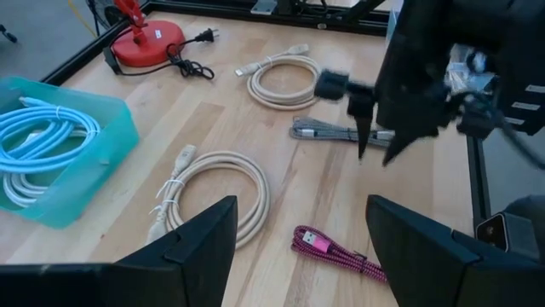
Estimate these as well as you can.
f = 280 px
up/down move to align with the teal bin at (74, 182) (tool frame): Down by 91 millimetres.
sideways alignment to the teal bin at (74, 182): Left by 260 millimetres.
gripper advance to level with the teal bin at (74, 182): 211 millimetres.
